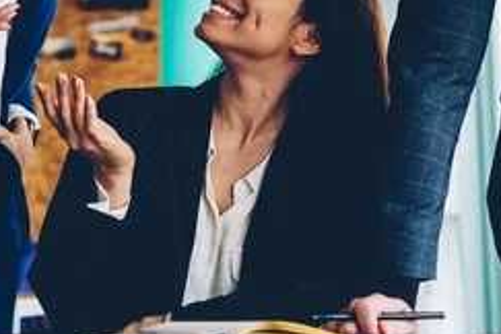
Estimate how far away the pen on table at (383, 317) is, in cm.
123.2
